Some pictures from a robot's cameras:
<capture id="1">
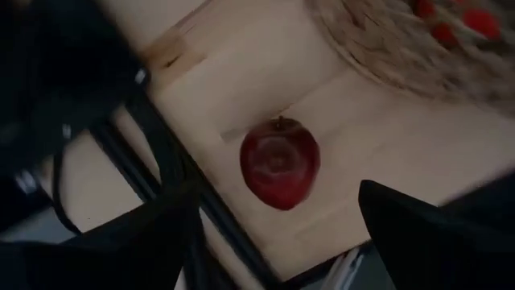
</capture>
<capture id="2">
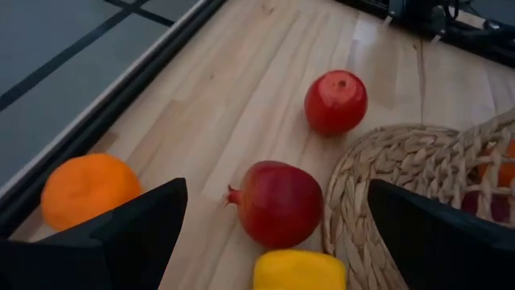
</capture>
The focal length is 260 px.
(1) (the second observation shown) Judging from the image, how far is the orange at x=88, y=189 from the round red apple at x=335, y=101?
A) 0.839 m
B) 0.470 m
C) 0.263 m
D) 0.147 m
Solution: C
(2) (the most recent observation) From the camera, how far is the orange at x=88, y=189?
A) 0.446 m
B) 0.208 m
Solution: B
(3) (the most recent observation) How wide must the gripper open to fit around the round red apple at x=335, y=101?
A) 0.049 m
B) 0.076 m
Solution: B
